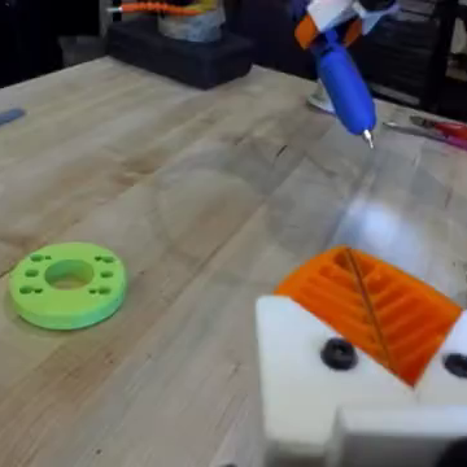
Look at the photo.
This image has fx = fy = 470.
the smooth green toy at column 69, row 283 width (real) (inches) ... 3.5
camera-to-smooth green toy at column 69, row 283 distance (inches) ... 15.5
